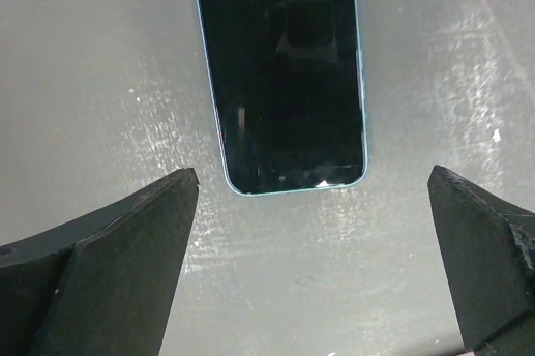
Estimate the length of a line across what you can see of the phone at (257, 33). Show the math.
Real size: about 7.3 cm
Edges: (203, 38), (357, 26)
Size in pixels = sqrt((357 - 203)^2 + (38 - 26)^2) = 154 px
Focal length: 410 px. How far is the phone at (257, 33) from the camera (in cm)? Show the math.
Distance = focal length * real size / size in pixels = 410 * 7.3 / 154 = 19.4 cm
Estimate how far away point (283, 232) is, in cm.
21.8
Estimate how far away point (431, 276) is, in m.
0.23
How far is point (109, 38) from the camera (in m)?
0.19
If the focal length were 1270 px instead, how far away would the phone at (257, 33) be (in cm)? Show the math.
Distance = focal length * real size / size in pixels = 1270 * 7.3 / 154 = 60.2 cm
